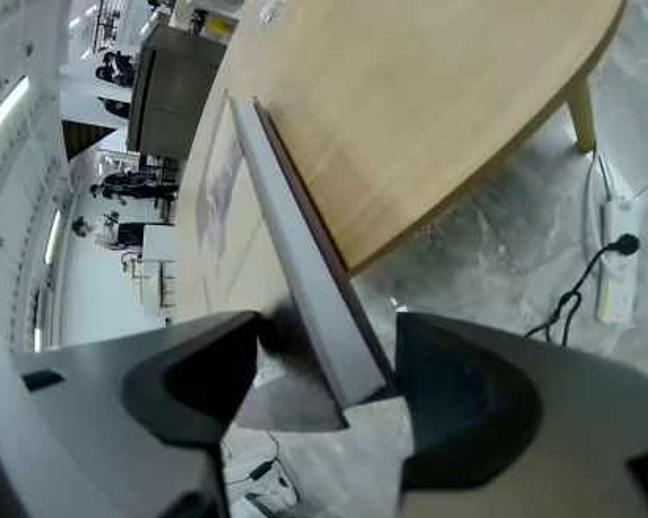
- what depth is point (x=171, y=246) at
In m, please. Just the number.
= 2.24
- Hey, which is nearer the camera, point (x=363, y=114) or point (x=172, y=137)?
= point (x=363, y=114)
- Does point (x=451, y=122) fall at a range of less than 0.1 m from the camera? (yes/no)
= yes
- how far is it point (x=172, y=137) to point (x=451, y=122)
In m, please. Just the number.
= 1.70
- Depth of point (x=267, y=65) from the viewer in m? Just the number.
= 0.19
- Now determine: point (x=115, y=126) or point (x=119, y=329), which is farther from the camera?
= point (x=119, y=329)
